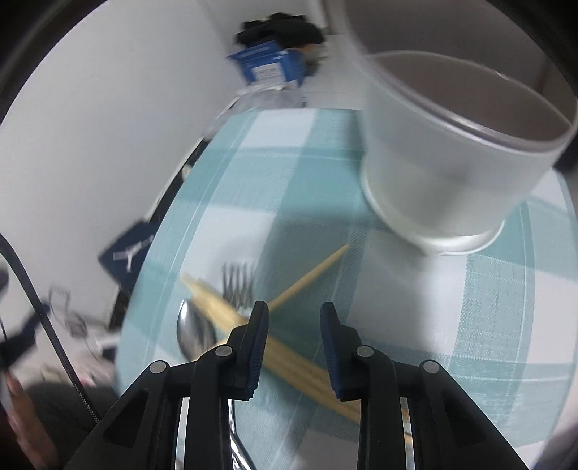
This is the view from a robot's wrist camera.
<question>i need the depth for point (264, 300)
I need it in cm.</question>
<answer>14.4 cm</answer>
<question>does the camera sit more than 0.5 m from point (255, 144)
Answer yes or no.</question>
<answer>No</answer>
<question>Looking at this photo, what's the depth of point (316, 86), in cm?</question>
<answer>92.0 cm</answer>
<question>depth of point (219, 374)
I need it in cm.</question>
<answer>6.5 cm</answer>
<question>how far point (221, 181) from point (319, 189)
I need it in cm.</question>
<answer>9.6 cm</answer>
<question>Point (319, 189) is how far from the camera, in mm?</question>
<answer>163 mm</answer>
